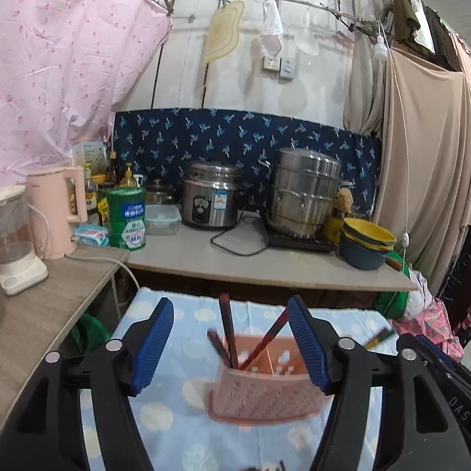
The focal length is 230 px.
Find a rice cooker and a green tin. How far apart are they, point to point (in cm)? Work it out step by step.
Rice cooker: pixel (212, 200), depth: about 84.9 cm
Green tin: pixel (126, 218), depth: about 61.8 cm
Difference in the image plane: about 25.4 cm
Depth difference = 84.9 - 61.8 = 23.1 cm
Distance = sqrt(difference in the image plane^2 + depth difference^2) = sqrt(25.4^2 + 23.1^2) = 34.3 cm
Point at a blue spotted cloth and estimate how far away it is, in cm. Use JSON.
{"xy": [162, 414], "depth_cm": 25.0}
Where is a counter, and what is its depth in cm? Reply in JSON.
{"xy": [266, 266], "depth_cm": 69.5}
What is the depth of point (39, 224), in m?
0.433
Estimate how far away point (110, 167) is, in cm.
92.5
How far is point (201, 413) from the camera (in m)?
0.264
